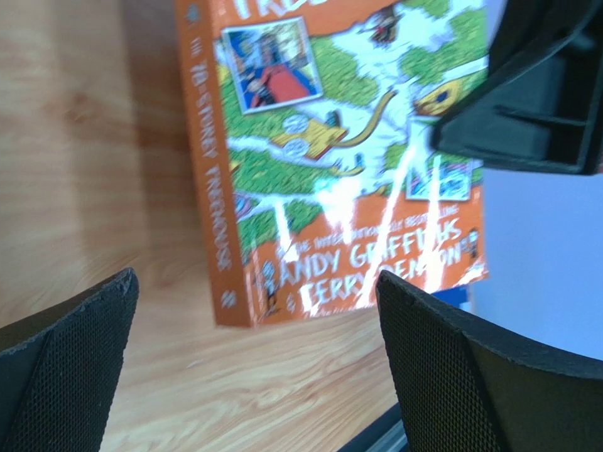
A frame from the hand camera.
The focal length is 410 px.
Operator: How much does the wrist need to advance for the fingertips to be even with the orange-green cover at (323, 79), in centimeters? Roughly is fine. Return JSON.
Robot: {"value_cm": 8}
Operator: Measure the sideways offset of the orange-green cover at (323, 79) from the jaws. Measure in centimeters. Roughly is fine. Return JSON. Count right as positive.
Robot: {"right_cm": 3}
